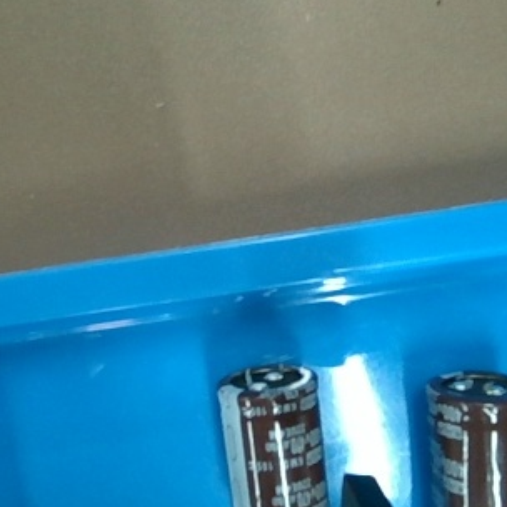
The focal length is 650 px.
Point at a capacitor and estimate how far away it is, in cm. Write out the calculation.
Pixel: (271, 402)
Endpoints: (227, 461), (323, 451)
Apparent span = √((323 - 227)² + (461 - 451)²) = 97 px
Real span ≈ 2.8 cm
Distance = focal length × real span / apparent span = 650 × 2.8 / 97 = 18.8 cm
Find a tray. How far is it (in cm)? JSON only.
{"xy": [59, 386], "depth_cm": 21.2}
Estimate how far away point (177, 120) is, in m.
0.202
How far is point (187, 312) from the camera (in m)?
0.206
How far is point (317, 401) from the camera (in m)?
0.188
